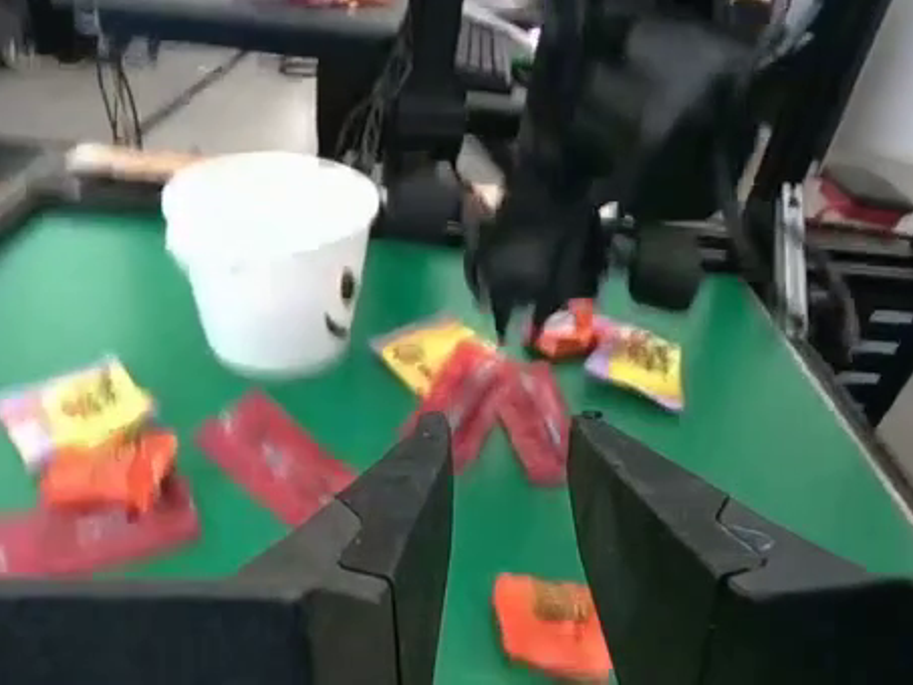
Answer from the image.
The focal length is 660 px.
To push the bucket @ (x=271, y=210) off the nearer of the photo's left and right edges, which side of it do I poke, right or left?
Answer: right
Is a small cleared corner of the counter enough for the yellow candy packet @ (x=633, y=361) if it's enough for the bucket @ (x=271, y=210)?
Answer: yes
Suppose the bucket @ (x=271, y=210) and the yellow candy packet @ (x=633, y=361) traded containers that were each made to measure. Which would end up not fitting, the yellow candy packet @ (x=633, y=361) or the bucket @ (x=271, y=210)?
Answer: the bucket
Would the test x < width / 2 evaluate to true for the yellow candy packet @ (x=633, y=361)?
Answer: no
